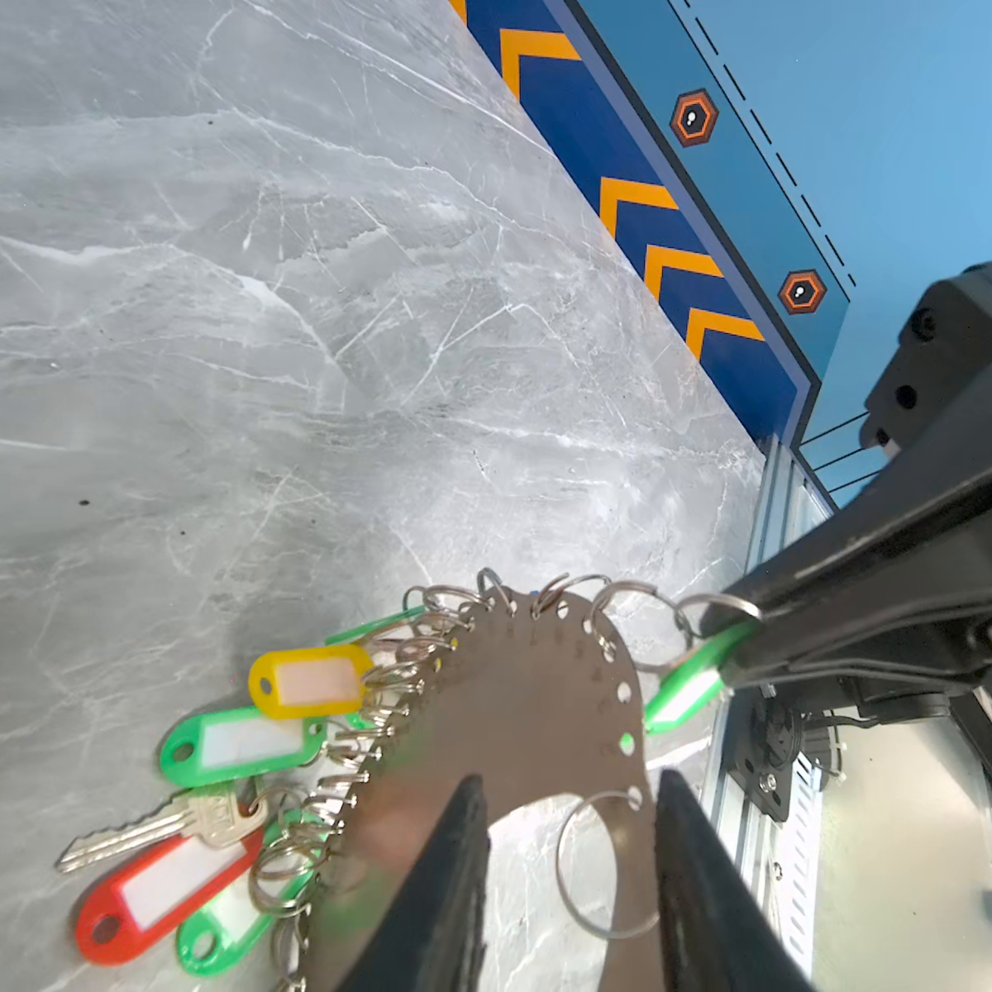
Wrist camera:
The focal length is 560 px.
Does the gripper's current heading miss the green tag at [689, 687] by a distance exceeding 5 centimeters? nope
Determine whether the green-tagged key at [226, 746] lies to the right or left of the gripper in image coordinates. left
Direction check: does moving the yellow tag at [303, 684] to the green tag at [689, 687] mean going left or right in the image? right
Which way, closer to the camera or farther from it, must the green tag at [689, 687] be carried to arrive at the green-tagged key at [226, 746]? farther
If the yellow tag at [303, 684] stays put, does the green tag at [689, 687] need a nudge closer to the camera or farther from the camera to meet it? farther
